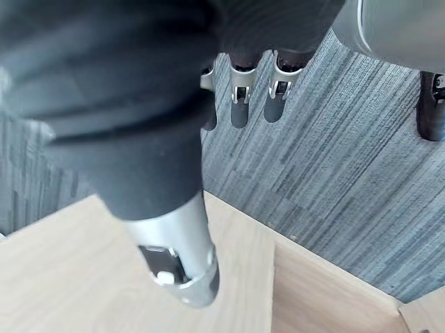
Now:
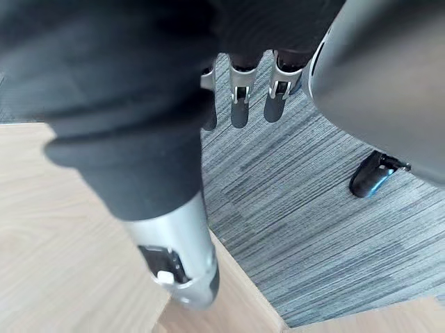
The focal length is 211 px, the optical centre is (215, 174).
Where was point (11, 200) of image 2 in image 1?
[104, 268]
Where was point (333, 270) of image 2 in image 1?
[426, 227]
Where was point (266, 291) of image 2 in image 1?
[362, 274]
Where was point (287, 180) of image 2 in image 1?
[334, 153]
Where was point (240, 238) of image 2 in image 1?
[310, 230]
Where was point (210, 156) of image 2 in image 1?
[247, 162]
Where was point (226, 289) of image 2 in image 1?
[317, 286]
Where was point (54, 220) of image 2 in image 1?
[143, 272]
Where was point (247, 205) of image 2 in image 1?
[303, 195]
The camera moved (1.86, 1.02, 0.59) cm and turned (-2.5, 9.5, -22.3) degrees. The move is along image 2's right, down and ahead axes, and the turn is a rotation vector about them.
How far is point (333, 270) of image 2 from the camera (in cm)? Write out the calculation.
In image 1: (426, 227)
Lens distortion: small
With the camera's turn undone = (426, 227) rotated by (2.5, -9.5, 22.3) degrees = (336, 271)
Shift in x = 336 - 333 = 3 px, too small to triangulate
Depth ≈ 63.5 cm
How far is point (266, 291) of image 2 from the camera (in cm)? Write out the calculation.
In image 1: (362, 274)
Lens distortion: small
With the camera's turn undone = (362, 274) rotated by (2.5, -9.5, 22.3) degrees = (273, 293)
Shift in x = 273 - 266 = 7 px, too small to triangulate
Depth ≈ 70.4 cm
